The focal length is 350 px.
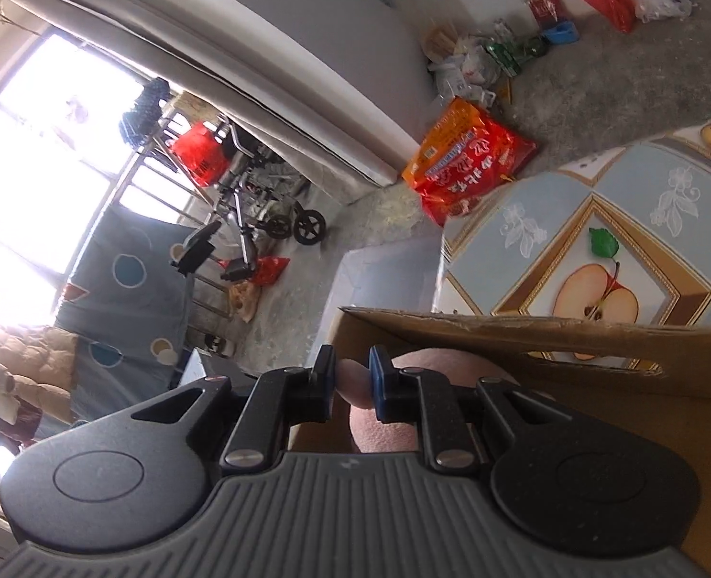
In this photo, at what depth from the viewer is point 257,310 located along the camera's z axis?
76.69 inches

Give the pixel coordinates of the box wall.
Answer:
[513,342]

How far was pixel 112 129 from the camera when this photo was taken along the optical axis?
183.8cm

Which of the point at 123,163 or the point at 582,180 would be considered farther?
the point at 123,163

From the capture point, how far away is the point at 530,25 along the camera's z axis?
3.447ft

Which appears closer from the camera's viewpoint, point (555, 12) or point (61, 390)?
point (555, 12)

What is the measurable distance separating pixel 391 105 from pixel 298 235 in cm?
72.7

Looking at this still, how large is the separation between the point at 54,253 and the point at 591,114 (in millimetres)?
2771

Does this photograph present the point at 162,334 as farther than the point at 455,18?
Yes

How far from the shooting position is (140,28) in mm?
842

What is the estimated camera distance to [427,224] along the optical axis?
1.180 metres

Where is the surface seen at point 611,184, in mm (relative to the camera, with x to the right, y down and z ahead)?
(206, -81, 225)

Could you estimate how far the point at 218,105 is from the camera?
1.122 meters

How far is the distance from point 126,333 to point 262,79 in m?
1.573

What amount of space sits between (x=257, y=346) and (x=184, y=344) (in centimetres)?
60.5

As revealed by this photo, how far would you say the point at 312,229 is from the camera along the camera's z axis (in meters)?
1.618

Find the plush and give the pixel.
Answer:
(388, 433)

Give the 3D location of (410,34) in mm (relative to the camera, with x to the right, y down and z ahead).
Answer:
(241, -1087, 1246)

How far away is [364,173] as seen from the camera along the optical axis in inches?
54.56
